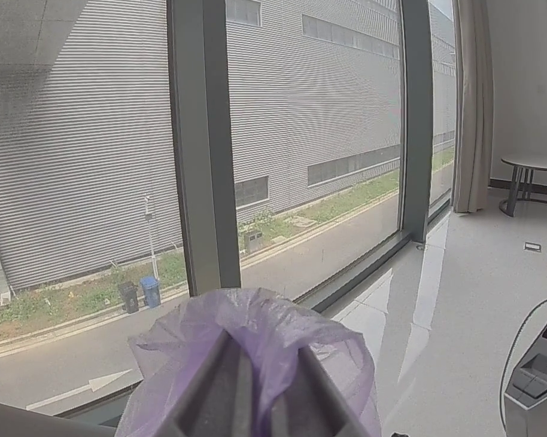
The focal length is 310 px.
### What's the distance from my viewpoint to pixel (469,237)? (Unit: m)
1.935

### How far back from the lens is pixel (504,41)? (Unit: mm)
2419

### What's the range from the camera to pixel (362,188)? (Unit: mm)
1524

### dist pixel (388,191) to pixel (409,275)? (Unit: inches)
19.1

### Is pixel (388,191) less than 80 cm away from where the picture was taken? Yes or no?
no

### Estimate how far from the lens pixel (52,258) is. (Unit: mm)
649

